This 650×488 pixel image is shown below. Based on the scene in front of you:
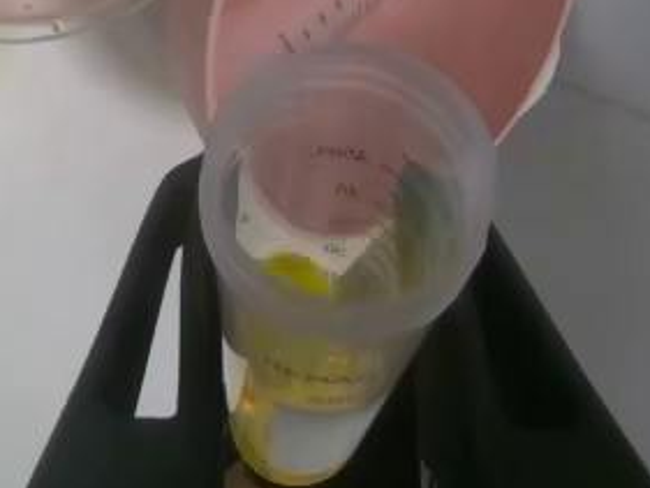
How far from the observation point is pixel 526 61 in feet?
0.92

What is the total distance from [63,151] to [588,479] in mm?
219

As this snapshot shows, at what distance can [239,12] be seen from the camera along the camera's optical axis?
0.860 ft

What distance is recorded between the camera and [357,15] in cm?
29.0

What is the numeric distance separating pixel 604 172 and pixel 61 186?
0.33 meters

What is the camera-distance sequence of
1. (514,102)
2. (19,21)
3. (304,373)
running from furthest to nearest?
(514,102), (19,21), (304,373)

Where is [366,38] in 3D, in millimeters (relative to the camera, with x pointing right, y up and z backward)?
(16, 81, -296)

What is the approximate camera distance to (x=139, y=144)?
0.27 meters

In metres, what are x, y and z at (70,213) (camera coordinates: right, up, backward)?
(-0.094, 0.011, -0.269)

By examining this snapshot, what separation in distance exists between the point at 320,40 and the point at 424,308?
217 millimetres

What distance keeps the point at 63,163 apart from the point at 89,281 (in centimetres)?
5.5

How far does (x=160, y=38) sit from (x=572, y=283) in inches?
15.00

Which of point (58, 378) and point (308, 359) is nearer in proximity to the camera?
point (308, 359)

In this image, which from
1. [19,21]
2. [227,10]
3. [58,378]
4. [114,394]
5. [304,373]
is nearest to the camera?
[114,394]

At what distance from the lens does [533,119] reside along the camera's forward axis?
1.585 ft

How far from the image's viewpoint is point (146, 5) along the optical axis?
0.24 metres

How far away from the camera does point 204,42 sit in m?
0.18

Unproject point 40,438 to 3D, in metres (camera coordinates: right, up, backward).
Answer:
(-0.124, -0.084, -0.317)

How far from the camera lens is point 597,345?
1.840ft

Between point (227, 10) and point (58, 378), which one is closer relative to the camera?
point (227, 10)

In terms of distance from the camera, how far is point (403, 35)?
295mm

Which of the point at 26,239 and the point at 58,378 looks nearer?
the point at 26,239

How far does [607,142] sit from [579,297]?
139mm
